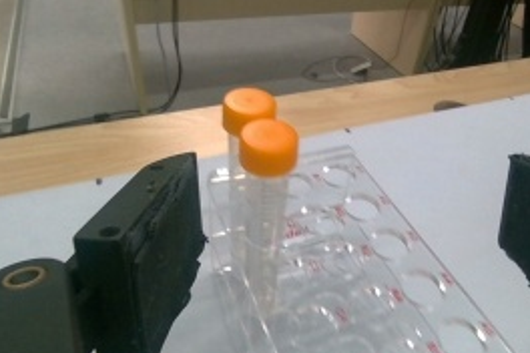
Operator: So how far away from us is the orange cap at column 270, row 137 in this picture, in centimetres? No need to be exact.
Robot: 15 cm
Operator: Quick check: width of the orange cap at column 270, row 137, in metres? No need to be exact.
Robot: 0.02 m
